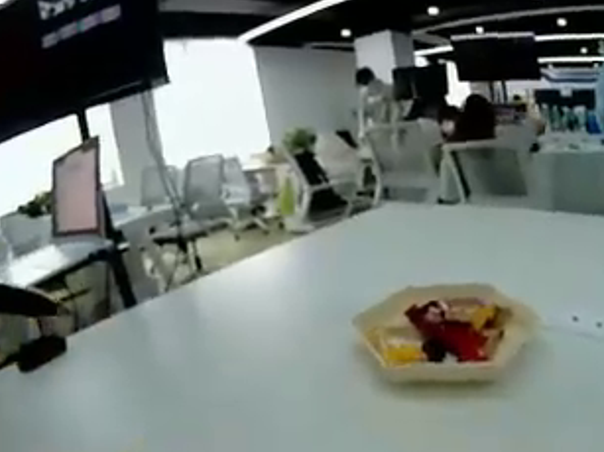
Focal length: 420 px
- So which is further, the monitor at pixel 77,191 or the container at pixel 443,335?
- the monitor
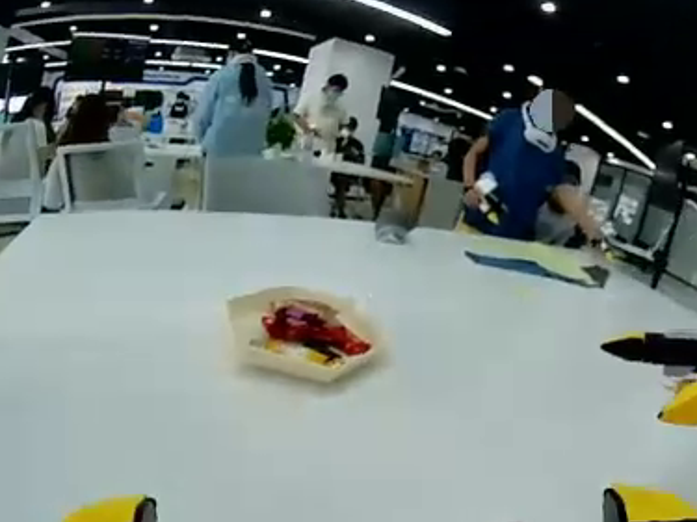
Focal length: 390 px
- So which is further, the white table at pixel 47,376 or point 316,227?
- point 316,227
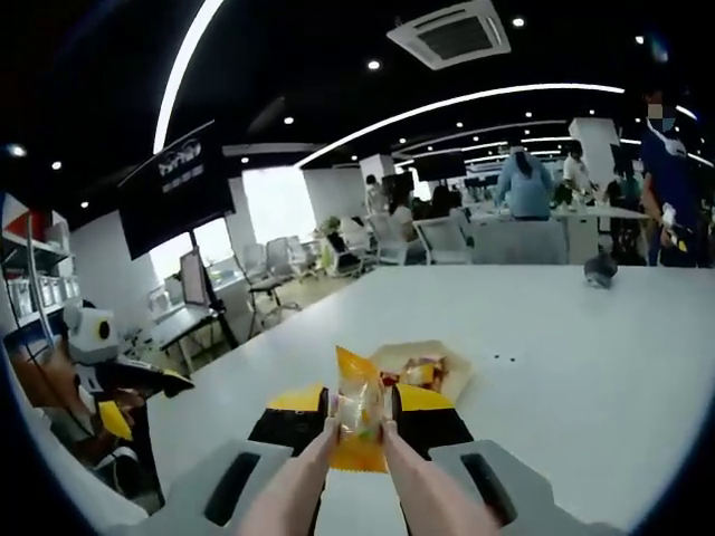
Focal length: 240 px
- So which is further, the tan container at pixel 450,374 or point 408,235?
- point 408,235
